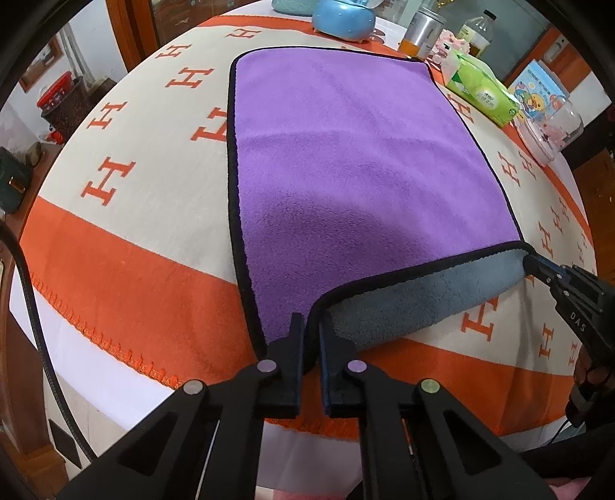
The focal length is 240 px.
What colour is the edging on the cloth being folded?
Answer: The edging is black.
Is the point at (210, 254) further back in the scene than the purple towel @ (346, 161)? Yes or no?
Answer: No.
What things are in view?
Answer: A purple cloth, a patterned tablecloth, a blue pot, a green packet, a bottle, a jar and black grippers.
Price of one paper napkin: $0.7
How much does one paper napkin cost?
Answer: One paper napkin costs $0.7.
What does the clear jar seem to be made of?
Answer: It seems to be made of clear glass or plastic.
